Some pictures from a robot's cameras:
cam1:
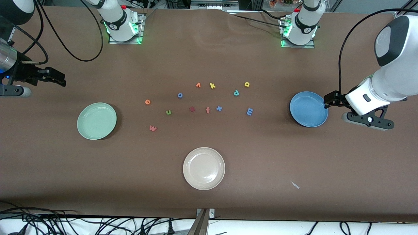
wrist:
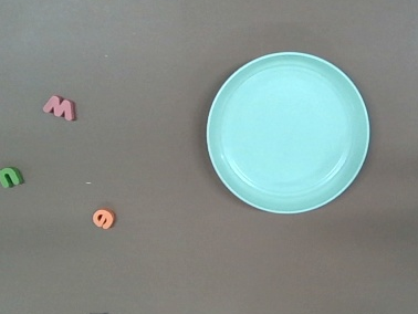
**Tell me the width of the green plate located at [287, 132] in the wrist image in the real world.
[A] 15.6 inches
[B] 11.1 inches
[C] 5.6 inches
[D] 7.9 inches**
[D]

